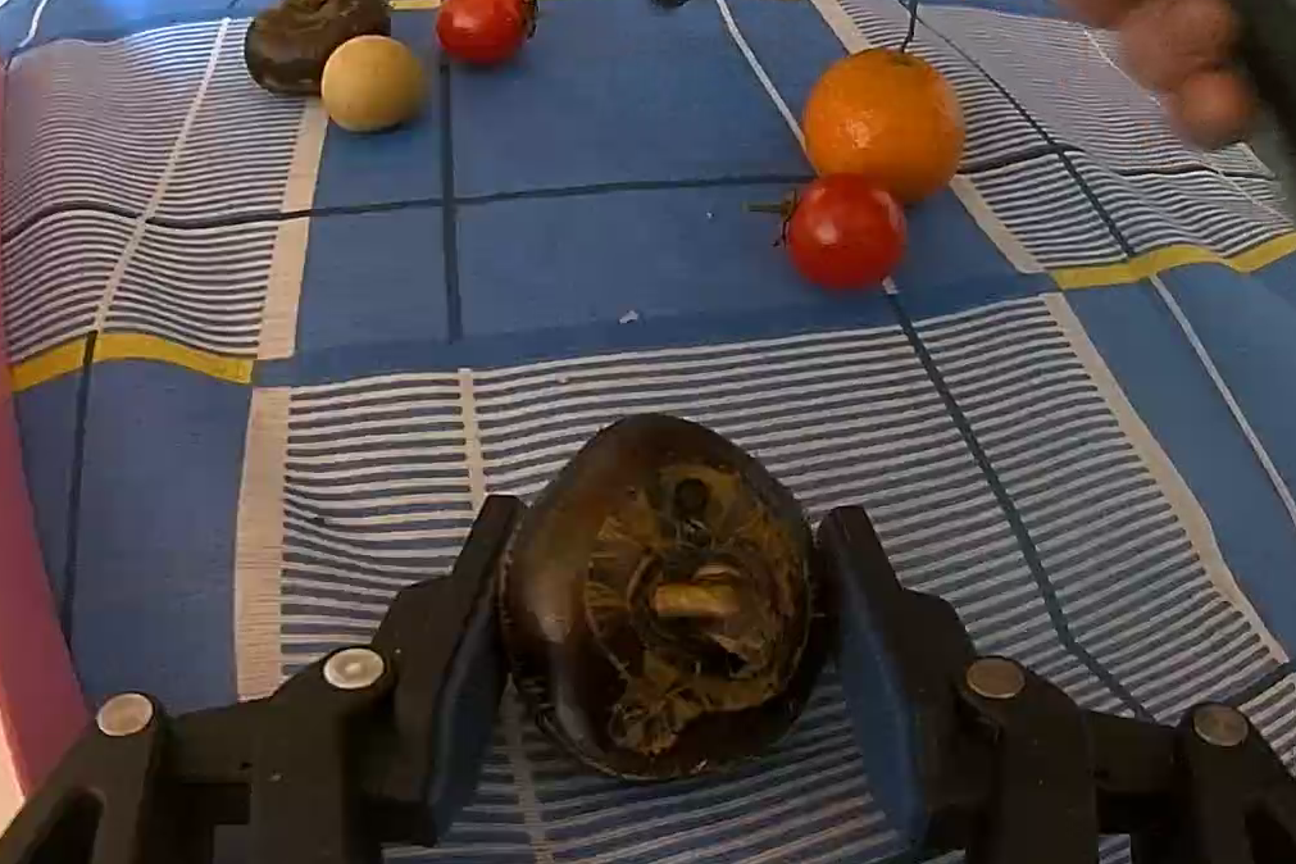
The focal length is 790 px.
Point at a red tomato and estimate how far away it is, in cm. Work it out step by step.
Location: (845, 230)
Endpoints: (782, 233), (906, 233)
Apparent span = 906 - 782 = 124 px
True span ~ 2.7 cm
Depth = focal length * true span / apparent span = 790 * 2.7 / 124 = 17.2 cm
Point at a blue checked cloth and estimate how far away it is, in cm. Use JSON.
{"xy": [550, 242], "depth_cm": 17.3}
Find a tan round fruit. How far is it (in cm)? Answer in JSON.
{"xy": [373, 82], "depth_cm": 18.1}
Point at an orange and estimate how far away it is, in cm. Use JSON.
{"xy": [883, 126], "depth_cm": 17.8}
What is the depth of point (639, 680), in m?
0.086
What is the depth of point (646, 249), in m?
0.175
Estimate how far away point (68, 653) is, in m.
0.090
